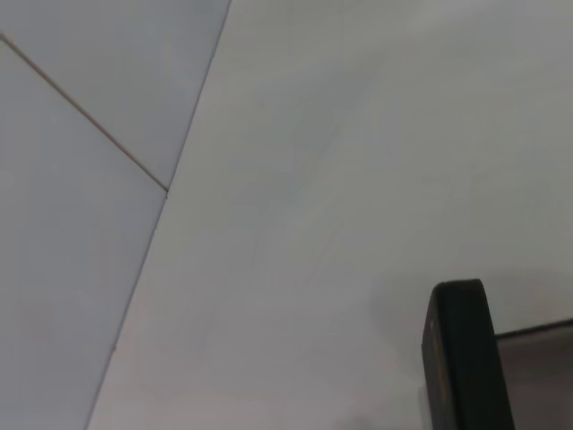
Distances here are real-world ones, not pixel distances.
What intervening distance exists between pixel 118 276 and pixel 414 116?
0.260 meters

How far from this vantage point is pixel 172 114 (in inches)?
20.00

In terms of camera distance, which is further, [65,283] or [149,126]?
[149,126]

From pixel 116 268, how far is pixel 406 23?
32.5 cm

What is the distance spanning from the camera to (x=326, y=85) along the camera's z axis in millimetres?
493

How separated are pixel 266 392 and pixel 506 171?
0.206m

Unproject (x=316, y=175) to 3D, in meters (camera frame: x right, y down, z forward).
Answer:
(0.029, -0.034, 0.434)

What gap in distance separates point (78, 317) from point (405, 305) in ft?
0.743

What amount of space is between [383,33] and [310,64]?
7.3 centimetres

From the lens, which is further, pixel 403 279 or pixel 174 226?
pixel 174 226

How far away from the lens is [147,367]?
1.325 ft

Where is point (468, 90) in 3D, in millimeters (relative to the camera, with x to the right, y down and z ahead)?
(139, -94, 405)

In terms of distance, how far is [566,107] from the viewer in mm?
354

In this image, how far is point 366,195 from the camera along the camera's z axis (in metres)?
0.396

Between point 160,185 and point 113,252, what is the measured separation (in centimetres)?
8.3

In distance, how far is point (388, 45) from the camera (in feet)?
1.582

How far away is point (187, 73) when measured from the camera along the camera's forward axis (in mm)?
536

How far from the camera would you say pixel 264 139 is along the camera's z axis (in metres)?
0.492

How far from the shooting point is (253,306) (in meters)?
0.389

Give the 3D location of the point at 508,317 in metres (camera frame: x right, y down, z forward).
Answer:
(0.122, 0.054, 0.295)
